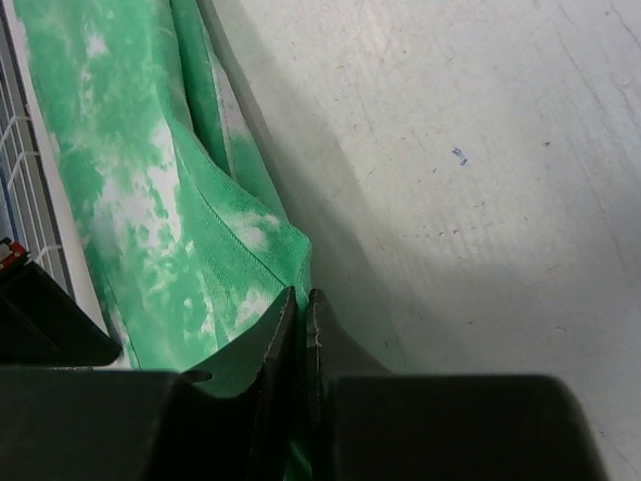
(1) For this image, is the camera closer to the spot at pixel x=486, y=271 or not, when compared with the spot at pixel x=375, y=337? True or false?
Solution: True.
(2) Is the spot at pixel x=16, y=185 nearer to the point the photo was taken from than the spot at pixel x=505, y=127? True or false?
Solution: False.
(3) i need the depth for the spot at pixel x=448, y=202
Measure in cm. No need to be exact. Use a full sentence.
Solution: The distance between the lens and the spot at pixel x=448, y=202 is 15 cm.
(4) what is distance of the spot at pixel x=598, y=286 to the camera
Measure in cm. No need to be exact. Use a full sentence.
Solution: Measured from the camera, the spot at pixel x=598, y=286 is 12 cm away.
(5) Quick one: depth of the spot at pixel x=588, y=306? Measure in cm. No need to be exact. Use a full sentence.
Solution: The distance between the lens and the spot at pixel x=588, y=306 is 12 cm.
